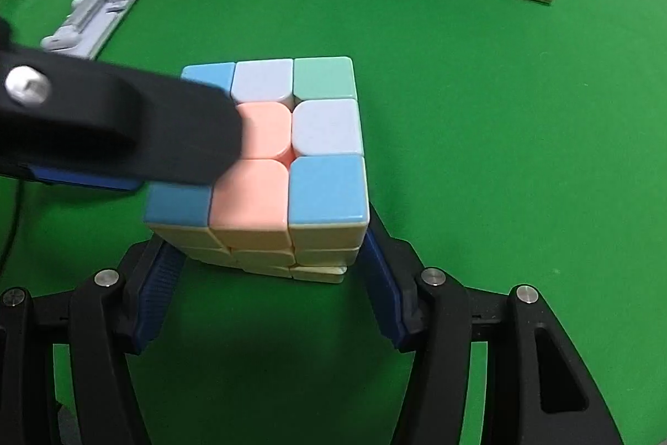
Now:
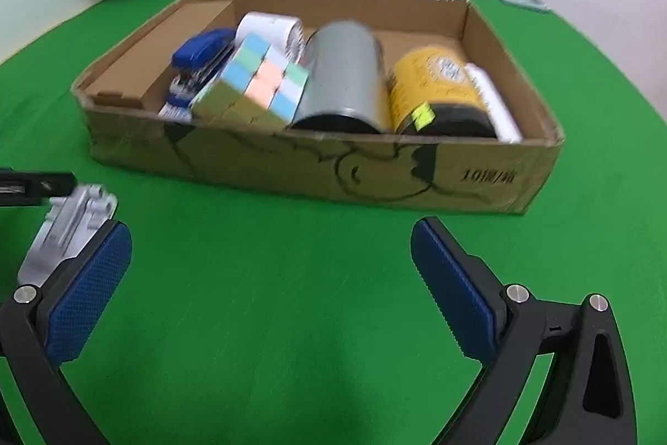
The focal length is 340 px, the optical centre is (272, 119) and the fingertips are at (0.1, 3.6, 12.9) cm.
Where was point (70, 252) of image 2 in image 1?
[85, 30]
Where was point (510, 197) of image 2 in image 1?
out of view
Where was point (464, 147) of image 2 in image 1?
out of view
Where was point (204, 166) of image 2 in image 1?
out of view
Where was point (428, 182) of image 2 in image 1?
out of view
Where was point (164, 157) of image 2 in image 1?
out of view
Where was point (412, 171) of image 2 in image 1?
out of view
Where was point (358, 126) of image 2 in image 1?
out of view
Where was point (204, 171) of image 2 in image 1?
out of view
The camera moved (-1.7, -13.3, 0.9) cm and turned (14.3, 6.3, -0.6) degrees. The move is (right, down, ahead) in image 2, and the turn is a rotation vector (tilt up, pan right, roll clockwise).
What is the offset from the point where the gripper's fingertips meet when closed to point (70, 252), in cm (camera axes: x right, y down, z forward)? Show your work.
Match in image 1: (85, 30)
Lens distortion: too large to triangulate
Depth by eye ≈ 24.2 cm
Right of the camera ≈ -17.5 cm
Down from the camera ≈ 11.5 cm
From the fingertips = (right, down, depth) - fingertips = (-17.5, 11.5, 24.2) - (0.1, 3.6, 12.9) = (-17.6, 7.9, 11.3) cm
Between the fingers? no
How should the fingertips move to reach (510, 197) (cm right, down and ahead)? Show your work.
Match in image 1: out of view, so can't triangulate
Depth by eye ≈ 24.1 cm
Right of the camera ≈ 21.1 cm
Down from the camera ≈ 6.9 cm
From the fingertips = (right, down, depth) - fingertips = (21.1, 6.9, 24.1) - (0.1, 3.6, 12.9) = (21.0, 3.3, 11.2) cm
Between the fingers? no
